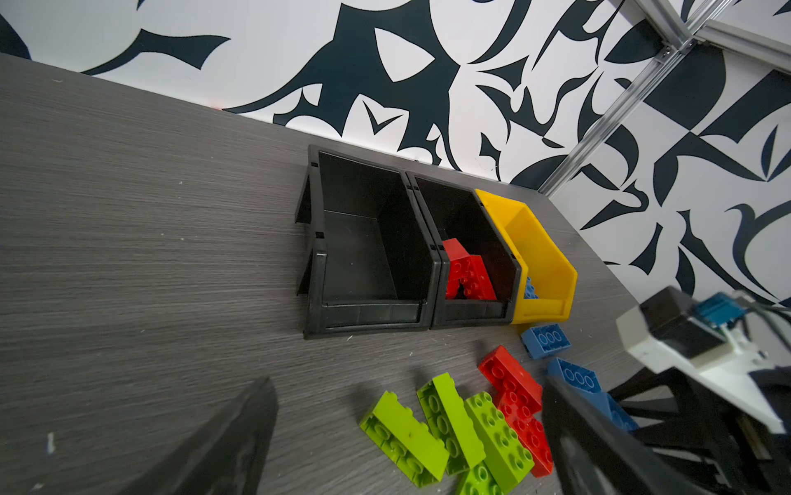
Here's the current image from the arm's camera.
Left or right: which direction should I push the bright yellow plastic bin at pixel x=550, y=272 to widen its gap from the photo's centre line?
Right
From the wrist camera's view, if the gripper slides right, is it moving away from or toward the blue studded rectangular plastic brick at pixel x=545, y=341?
Toward
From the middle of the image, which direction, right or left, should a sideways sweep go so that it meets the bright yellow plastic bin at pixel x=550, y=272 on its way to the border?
Right
